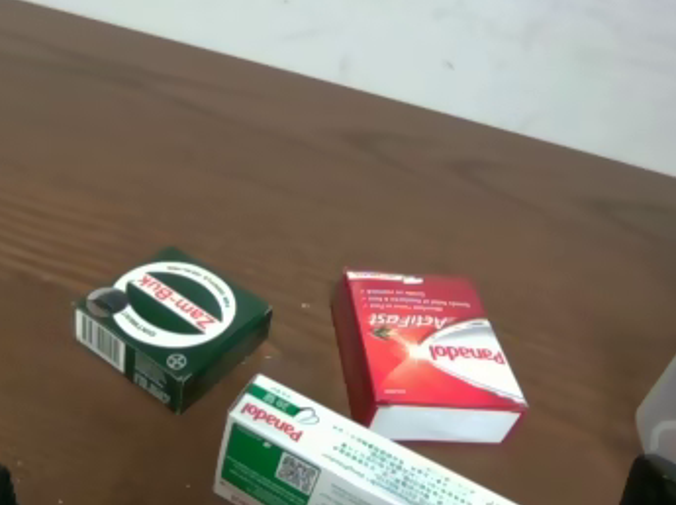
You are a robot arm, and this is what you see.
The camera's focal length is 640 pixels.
- Please say if the green square box @ (171, 323) is on the left or right of the tool.
= left
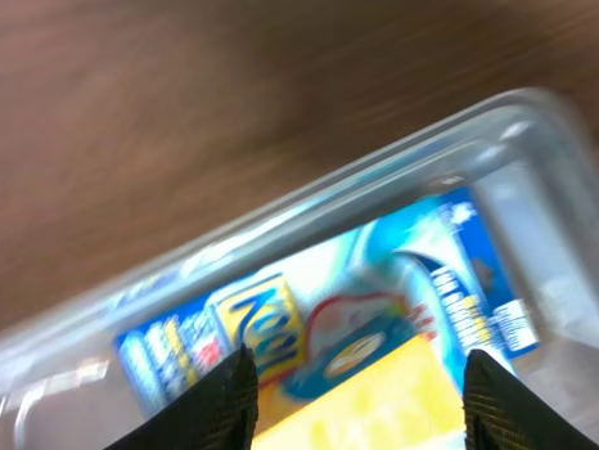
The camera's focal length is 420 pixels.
- Please say if the container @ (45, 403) is on the left or right of the tool.
= left
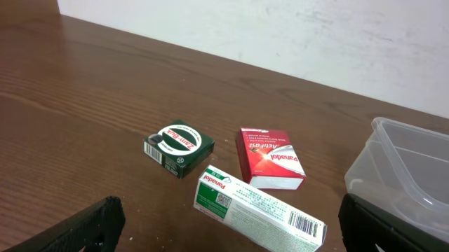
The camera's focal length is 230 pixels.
- Please say if the green square box @ (178, 146) is on the left or right of the tool.
= left
